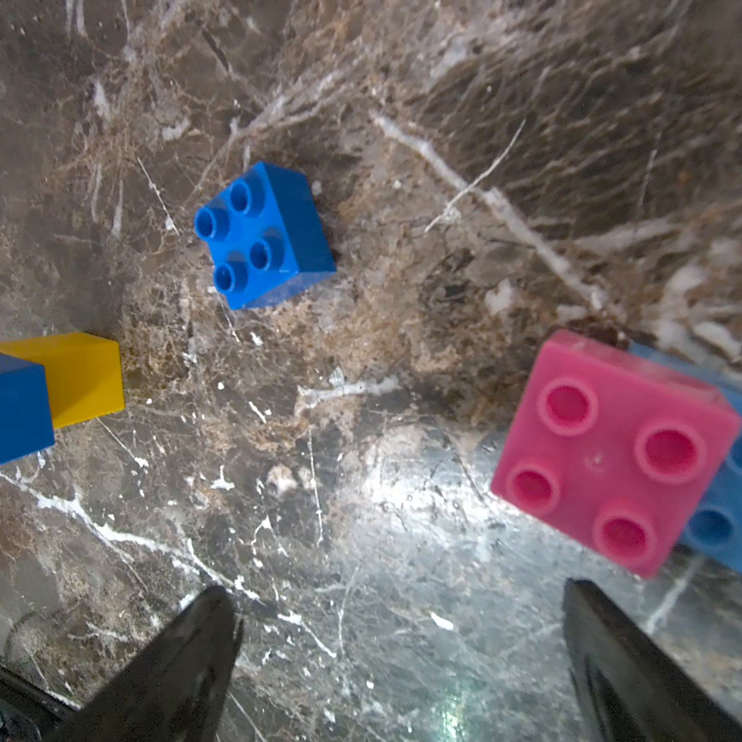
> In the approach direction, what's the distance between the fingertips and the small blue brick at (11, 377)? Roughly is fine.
7 cm or so.
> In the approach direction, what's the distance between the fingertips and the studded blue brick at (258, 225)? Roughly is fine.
6 cm or so.
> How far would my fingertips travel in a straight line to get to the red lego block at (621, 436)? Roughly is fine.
6 cm from the fingertips.
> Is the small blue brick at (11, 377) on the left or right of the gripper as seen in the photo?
Hmm, left.
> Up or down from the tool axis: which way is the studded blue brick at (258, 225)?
Move the gripper up.
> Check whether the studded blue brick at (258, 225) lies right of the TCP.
No.
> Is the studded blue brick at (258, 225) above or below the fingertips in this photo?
The studded blue brick at (258, 225) appears above the fingertips in the photo.
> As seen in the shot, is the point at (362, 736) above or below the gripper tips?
In the shot, the point at (362, 736) is below the gripper tips.
